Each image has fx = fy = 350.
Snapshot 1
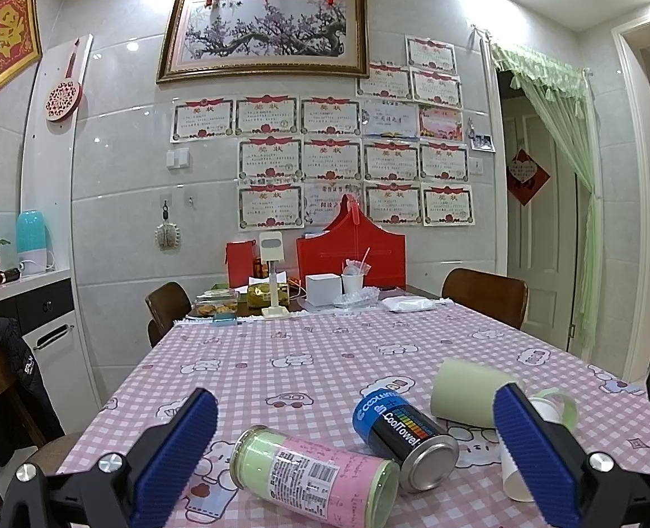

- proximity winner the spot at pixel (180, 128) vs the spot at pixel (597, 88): the spot at pixel (180, 128)
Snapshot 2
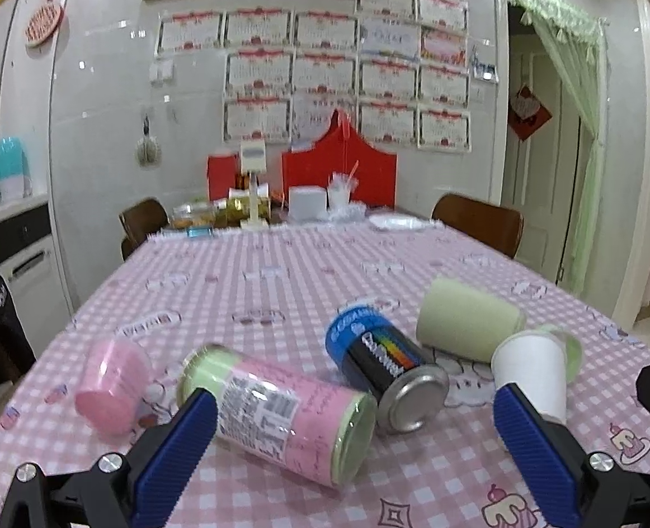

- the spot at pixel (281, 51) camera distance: 120 cm
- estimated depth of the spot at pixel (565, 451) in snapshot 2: 6 cm
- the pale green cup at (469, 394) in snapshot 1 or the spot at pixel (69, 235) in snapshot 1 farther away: the spot at pixel (69, 235) in snapshot 1
